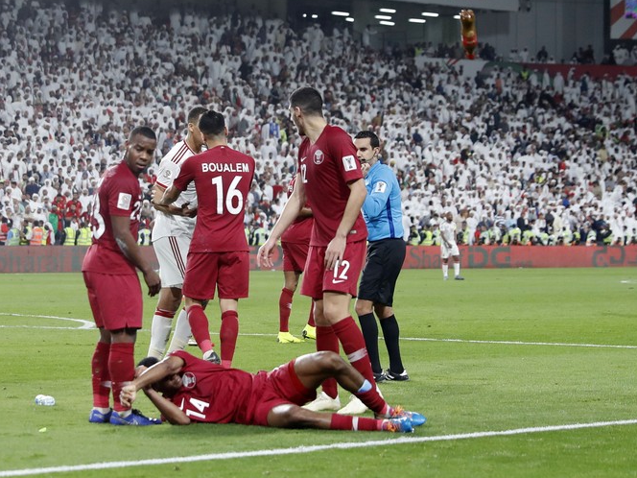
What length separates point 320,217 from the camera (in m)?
12.2

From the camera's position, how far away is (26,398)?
12907mm

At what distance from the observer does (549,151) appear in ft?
204

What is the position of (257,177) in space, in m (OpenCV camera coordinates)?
(-2.03, -2.06, 51.85)

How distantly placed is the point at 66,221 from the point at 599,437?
3681 centimetres

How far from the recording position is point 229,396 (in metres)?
10.9

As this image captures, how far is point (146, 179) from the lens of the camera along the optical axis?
49332mm

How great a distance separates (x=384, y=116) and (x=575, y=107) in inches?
452

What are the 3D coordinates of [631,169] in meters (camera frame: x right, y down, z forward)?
(12.45, -2.78, 62.98)

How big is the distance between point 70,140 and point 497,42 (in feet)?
91.7

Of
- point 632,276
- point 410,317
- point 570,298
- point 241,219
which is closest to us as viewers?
point 241,219

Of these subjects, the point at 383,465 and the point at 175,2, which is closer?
the point at 383,465

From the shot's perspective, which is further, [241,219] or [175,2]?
[175,2]

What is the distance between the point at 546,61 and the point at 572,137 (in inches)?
312

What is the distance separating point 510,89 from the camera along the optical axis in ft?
218

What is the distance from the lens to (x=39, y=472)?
8782 millimetres

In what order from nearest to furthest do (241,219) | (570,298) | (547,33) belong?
(241,219), (570,298), (547,33)

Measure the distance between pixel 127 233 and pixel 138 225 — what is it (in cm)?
3432

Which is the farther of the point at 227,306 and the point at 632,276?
the point at 632,276

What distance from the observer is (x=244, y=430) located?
1088 centimetres

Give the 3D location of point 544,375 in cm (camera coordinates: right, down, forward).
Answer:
(219, 133, 1538)

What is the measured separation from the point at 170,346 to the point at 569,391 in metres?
4.30

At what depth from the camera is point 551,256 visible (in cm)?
5383
